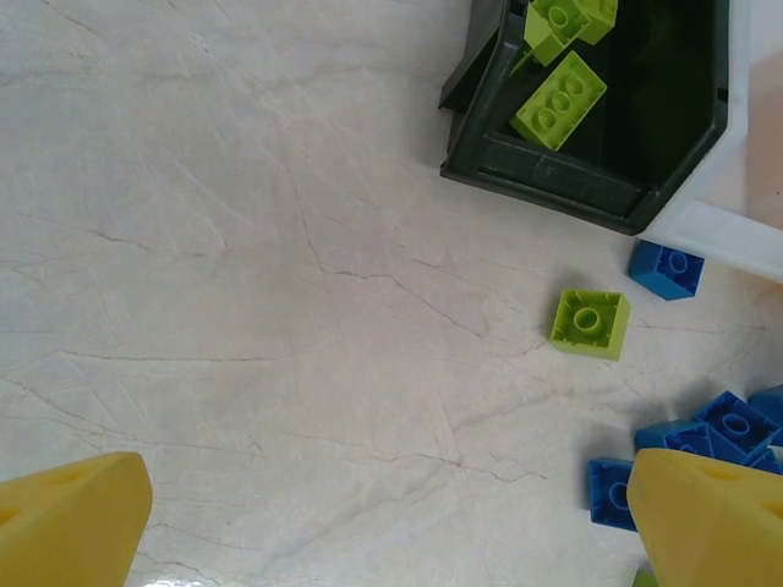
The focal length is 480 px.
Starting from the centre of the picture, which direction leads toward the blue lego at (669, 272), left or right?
Right.
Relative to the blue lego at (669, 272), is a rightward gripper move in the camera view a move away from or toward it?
Toward.
